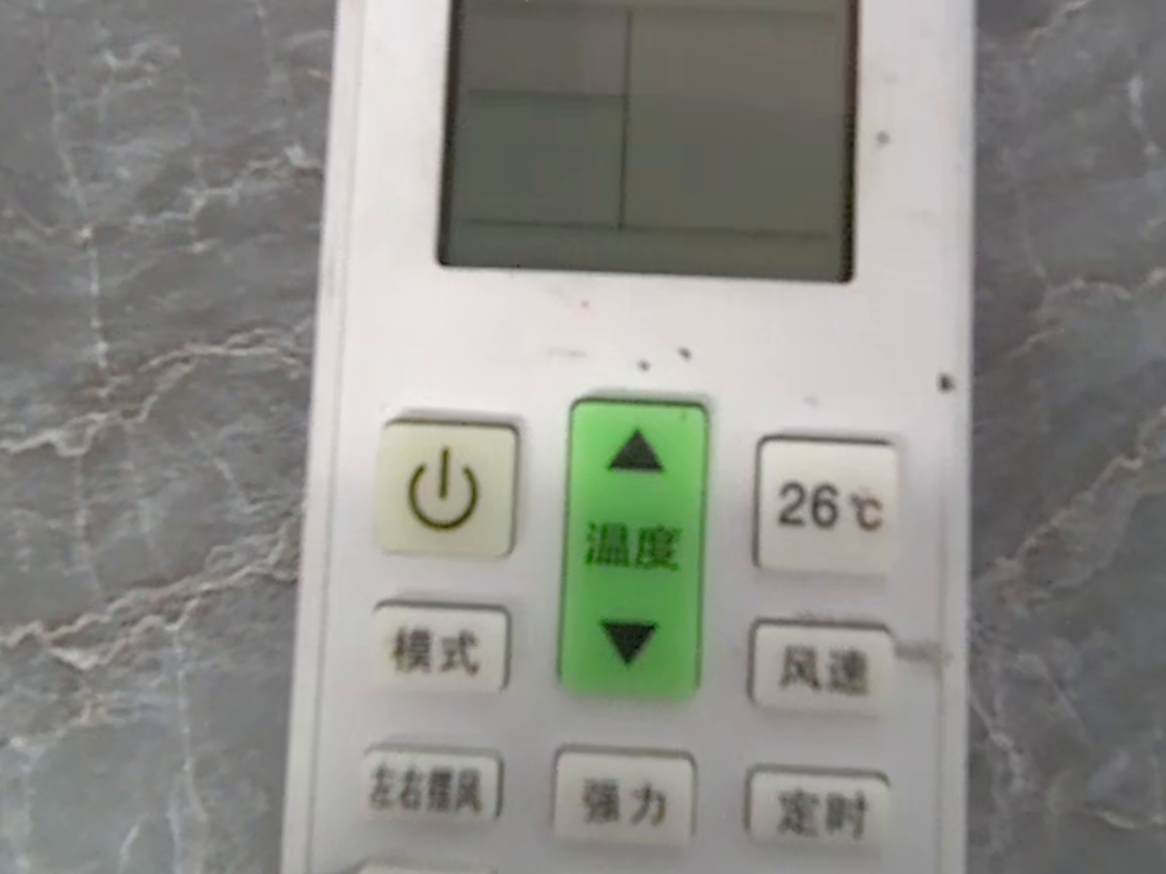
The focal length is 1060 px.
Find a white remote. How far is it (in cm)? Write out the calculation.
Location: (627, 703)
Opposite edges: (300, 582), (964, 592)
Size in pixels = sqrt((964 - 300)**2 + (592 - 582)**2) = 664 px
Actual size ~ 5.4 cm
Distance from the camera = focal length * actual size / size in pixels = 1060 * 5.4 / 664 = 8.6 cm
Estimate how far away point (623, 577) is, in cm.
8.5
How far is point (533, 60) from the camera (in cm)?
9.0
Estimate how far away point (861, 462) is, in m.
0.09
